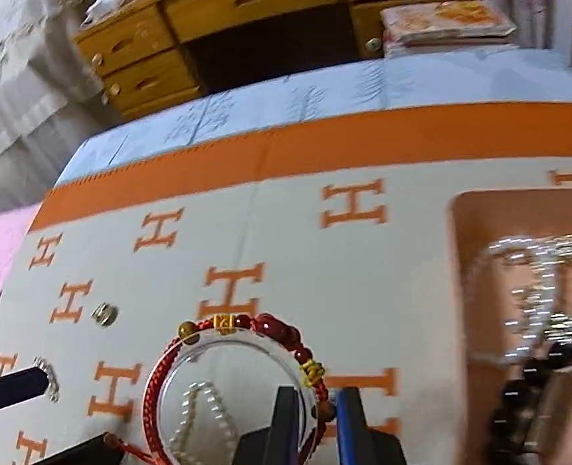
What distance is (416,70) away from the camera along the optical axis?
398 mm

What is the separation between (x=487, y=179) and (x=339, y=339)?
0.16 meters

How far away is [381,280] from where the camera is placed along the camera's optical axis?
9.70 inches

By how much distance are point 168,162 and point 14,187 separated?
1.51m

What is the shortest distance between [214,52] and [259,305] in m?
1.13

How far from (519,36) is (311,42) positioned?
0.59 meters

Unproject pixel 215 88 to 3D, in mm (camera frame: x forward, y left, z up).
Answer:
(1263, 232, 477)

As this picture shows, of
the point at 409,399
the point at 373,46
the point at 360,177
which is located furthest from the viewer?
the point at 373,46

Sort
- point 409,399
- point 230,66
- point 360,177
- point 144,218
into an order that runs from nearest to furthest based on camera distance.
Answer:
point 409,399 < point 360,177 < point 144,218 < point 230,66

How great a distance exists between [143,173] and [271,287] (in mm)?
241

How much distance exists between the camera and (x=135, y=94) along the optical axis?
125.2 cm

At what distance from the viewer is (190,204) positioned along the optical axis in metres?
0.36

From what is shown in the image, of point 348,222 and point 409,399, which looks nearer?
point 409,399

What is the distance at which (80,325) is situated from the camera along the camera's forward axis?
1.027ft

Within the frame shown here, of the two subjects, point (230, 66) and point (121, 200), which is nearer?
point (121, 200)

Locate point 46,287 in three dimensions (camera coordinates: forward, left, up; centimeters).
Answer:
(36.7, 24.9, -4.8)

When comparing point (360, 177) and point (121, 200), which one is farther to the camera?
point (121, 200)

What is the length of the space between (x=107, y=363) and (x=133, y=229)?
137 millimetres

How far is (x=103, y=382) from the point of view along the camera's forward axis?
266 mm

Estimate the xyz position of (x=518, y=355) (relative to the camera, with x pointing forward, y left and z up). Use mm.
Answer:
(177, -119, -60)

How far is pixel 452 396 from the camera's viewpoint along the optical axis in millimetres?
186

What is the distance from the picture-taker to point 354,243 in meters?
0.27

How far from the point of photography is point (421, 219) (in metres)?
0.27
